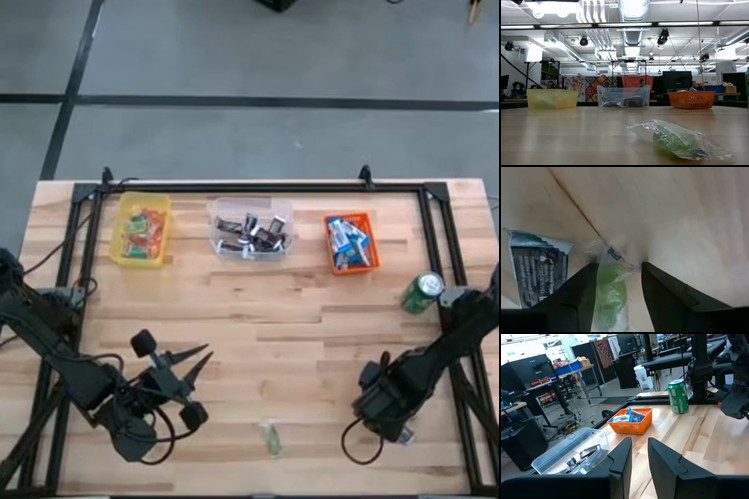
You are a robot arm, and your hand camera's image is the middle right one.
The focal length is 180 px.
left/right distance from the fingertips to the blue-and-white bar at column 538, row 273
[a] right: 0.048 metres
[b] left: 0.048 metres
b
